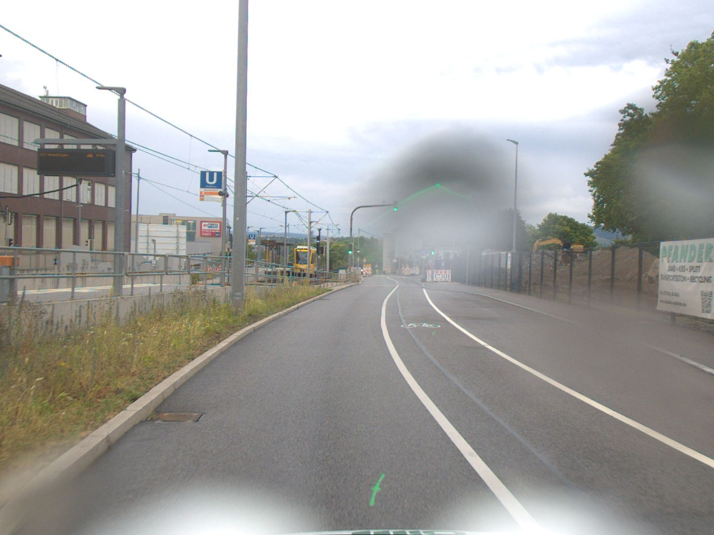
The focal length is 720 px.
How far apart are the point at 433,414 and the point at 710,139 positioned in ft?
197

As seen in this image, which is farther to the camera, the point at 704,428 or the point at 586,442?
the point at 704,428

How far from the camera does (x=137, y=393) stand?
7.84m

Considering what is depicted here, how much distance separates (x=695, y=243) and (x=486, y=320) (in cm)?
546

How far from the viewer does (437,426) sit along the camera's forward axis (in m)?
6.89

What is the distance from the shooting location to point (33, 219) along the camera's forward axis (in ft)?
241

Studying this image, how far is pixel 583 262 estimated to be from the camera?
86.8ft

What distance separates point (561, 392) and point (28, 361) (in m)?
6.25

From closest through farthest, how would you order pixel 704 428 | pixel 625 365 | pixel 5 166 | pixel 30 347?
pixel 704 428
pixel 30 347
pixel 625 365
pixel 5 166

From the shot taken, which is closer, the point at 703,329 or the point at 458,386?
the point at 458,386

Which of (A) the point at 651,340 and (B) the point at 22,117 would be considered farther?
(B) the point at 22,117

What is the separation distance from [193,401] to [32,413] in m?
1.92

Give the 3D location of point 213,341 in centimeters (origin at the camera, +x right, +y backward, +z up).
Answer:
(-265, -1335, -130)

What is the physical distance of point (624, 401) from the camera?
795 centimetres

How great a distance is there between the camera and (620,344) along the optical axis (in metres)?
13.7

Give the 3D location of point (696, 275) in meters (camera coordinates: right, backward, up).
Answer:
(7.93, -16.69, -0.18)

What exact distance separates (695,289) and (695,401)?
31.8 ft

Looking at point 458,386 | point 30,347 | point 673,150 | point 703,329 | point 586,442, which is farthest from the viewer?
point 673,150

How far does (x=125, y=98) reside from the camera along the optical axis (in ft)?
51.5

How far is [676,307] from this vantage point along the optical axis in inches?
705

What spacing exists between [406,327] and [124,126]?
7811 mm

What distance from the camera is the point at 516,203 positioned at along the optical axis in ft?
134

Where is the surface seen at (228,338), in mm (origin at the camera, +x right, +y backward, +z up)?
(-2466, -13855, -1297)
